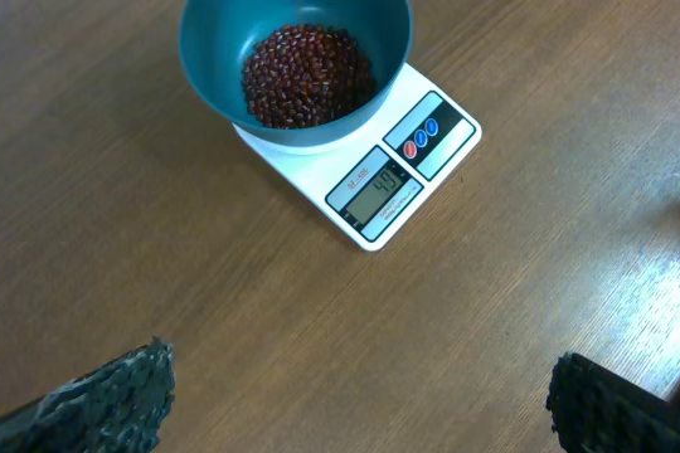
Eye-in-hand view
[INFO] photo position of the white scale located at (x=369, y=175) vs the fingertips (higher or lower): higher
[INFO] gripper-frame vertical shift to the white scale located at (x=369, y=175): 42 mm down
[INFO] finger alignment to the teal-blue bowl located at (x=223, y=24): 118 mm to the left, 75 mm up
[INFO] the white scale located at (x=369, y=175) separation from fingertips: 266 mm
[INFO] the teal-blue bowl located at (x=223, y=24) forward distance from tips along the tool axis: 299 mm
